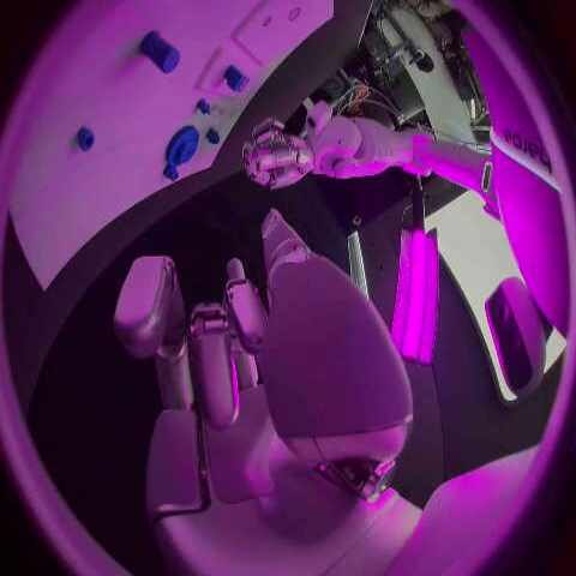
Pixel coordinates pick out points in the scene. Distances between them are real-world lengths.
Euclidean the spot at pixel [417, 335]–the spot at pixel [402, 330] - 5 cm
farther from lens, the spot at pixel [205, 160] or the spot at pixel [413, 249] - the spot at pixel [413, 249]
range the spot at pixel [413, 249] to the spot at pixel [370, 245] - 209 cm
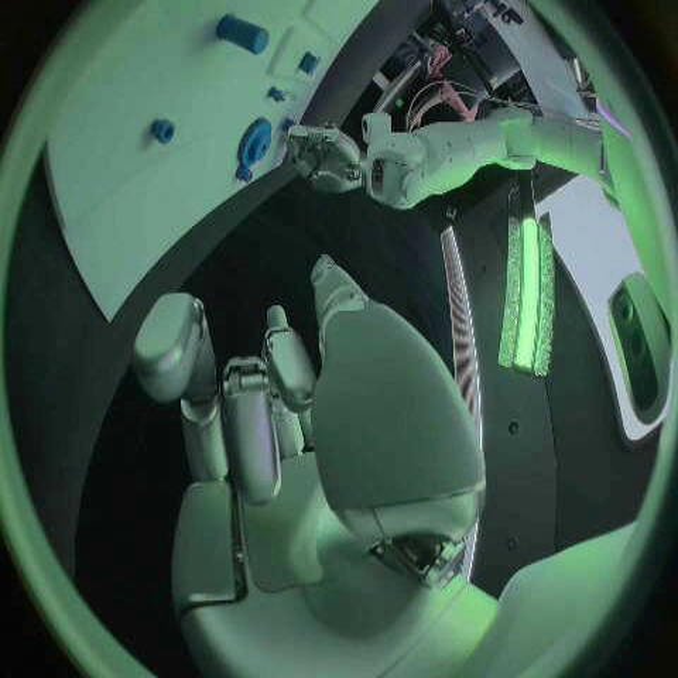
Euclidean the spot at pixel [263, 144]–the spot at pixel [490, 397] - 167 cm
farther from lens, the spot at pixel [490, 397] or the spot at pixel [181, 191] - the spot at pixel [490, 397]
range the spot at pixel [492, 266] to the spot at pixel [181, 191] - 230 cm
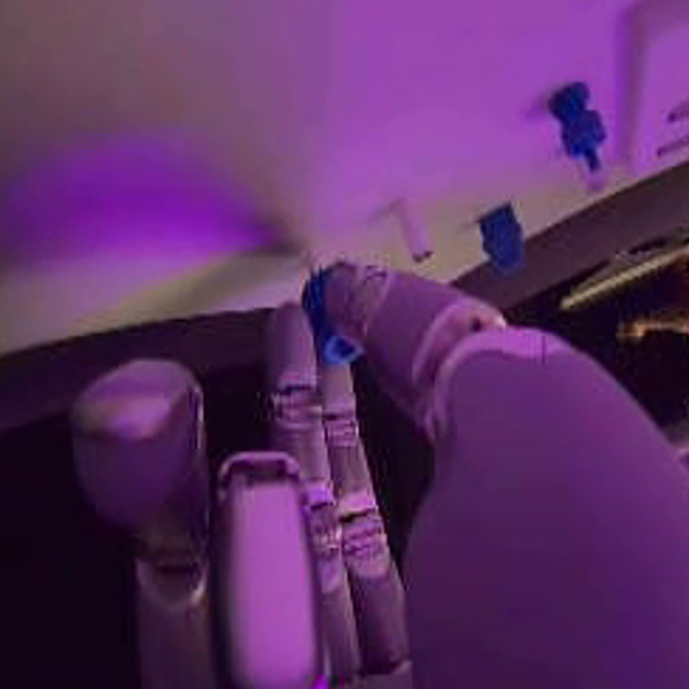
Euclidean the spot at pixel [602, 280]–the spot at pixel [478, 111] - 152 cm
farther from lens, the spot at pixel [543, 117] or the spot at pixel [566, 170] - the spot at pixel [566, 170]
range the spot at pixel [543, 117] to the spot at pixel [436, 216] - 6 cm
